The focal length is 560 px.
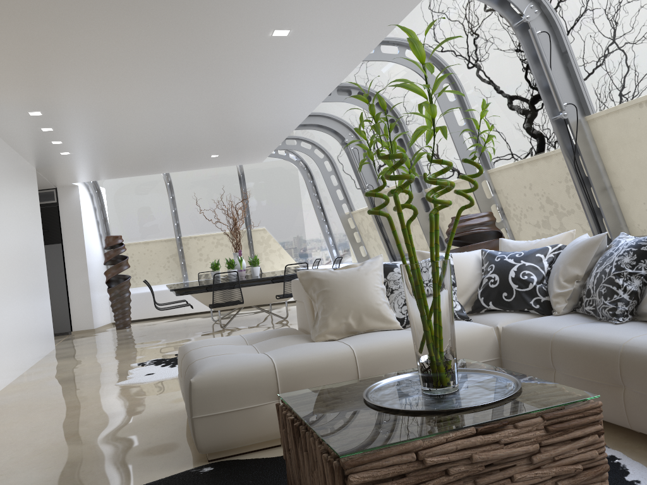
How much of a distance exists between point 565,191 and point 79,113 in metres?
5.25

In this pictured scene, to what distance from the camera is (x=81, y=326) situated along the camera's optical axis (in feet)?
36.1

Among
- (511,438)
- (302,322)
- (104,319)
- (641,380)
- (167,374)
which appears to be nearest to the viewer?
(511,438)

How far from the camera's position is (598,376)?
8.69ft

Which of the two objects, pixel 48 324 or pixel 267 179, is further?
pixel 267 179

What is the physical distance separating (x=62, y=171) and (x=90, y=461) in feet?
24.4

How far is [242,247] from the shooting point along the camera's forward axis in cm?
1249

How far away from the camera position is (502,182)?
6.21m

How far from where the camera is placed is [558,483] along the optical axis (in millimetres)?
1847

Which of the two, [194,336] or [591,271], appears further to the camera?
[194,336]

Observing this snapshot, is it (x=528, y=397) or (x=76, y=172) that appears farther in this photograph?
(x=76, y=172)

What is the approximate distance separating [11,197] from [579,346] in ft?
22.8

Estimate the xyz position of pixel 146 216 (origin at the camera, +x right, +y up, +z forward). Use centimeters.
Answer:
(-386, 56, 1221)

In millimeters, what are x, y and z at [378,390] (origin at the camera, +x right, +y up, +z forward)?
(229, -621, 2347)

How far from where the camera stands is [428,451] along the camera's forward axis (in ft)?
5.67

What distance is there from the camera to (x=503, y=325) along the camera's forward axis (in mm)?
3445

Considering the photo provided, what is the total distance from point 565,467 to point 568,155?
3651 mm

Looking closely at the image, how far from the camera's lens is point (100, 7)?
3909 mm

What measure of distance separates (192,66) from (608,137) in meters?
3.74

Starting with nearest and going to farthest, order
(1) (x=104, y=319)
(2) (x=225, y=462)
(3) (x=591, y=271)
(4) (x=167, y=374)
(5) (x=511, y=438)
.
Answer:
(5) (x=511, y=438) → (2) (x=225, y=462) → (3) (x=591, y=271) → (4) (x=167, y=374) → (1) (x=104, y=319)

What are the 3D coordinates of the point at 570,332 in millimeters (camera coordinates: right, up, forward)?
(1275, -465, 2897)

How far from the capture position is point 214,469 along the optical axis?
2796 millimetres

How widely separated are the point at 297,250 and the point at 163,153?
4473 mm
